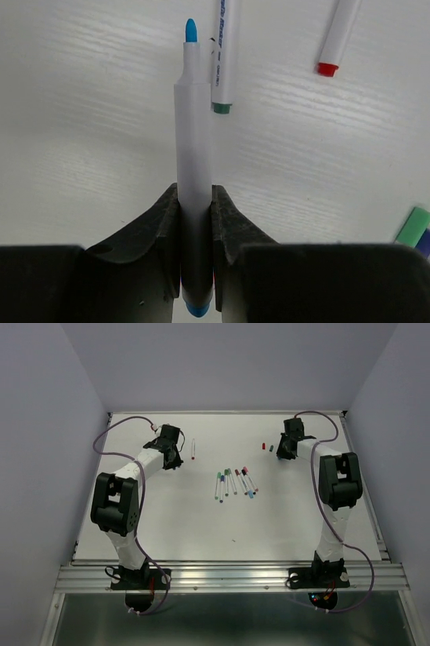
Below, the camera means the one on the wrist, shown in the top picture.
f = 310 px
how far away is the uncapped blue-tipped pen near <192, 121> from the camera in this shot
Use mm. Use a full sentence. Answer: From where the picture was taken, the uncapped blue-tipped pen near <192, 121> is about 104 mm away.
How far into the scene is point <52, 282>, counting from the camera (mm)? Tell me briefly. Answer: Point <52, 282> lies at roughly 32 mm from the camera.
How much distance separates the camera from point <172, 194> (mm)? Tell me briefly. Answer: The depth of point <172, 194> is 126 mm.
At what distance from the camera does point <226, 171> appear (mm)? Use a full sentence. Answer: In this image, the depth of point <226, 171> is roughly 210 mm.
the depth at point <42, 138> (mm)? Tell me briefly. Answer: Point <42, 138> is at a depth of 190 mm.
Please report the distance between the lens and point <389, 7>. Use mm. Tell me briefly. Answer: Looking through the camera, point <389, 7> is about 190 mm away.
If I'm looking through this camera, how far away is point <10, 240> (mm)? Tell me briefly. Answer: The camera's distance to point <10, 240> comes out to 207 mm.
